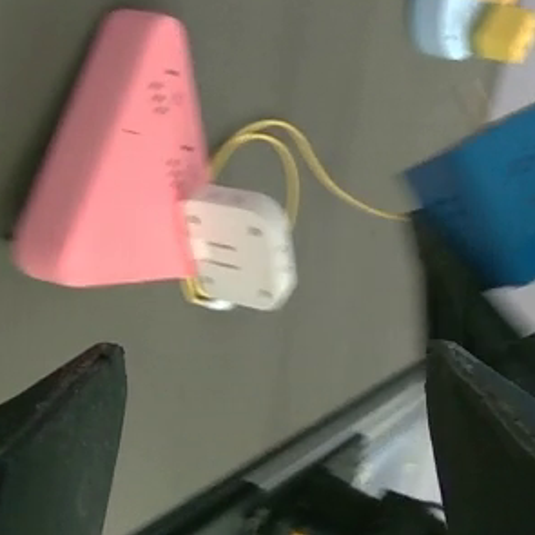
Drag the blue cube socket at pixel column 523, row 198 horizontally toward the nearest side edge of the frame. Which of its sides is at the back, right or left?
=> Left.
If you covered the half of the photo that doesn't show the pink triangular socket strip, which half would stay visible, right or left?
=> Left.
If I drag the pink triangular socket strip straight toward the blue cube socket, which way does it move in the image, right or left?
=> Right.
